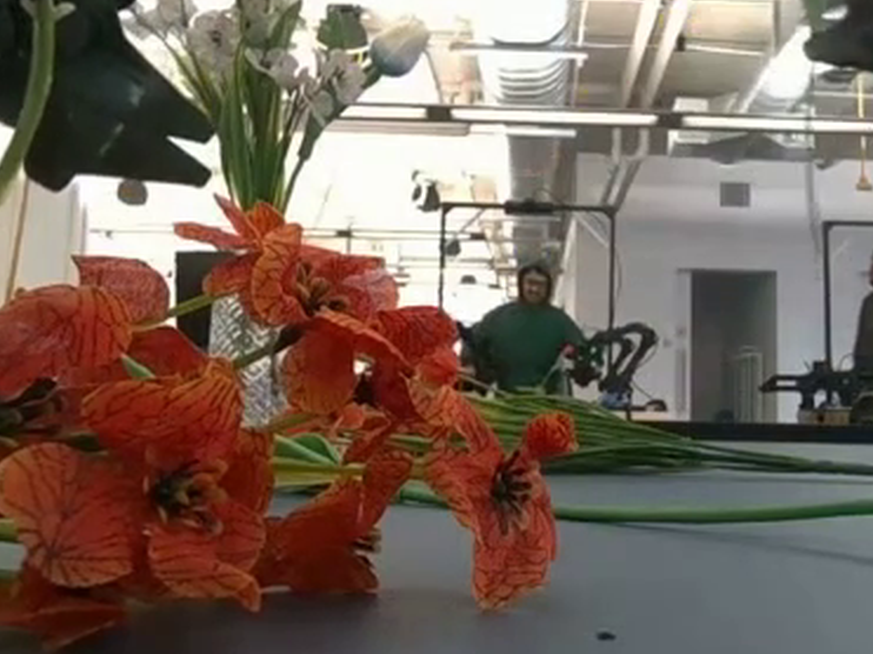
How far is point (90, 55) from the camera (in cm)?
37.0
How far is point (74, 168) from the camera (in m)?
0.427
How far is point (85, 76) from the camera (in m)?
0.363
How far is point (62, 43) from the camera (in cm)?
34.5
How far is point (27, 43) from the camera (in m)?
0.369
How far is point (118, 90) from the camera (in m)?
0.371
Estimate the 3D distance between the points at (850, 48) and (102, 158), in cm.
52.5
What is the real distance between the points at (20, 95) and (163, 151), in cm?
7.1
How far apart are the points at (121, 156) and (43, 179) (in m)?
0.064
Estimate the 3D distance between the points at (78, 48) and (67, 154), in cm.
8.0
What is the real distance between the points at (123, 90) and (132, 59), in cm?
1.6
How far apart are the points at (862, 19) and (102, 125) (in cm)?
48.9
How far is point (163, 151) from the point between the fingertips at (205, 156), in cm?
3.6
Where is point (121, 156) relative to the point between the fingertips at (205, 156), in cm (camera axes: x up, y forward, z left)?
0.2, 0.8, 5.1
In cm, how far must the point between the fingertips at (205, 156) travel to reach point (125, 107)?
5.4
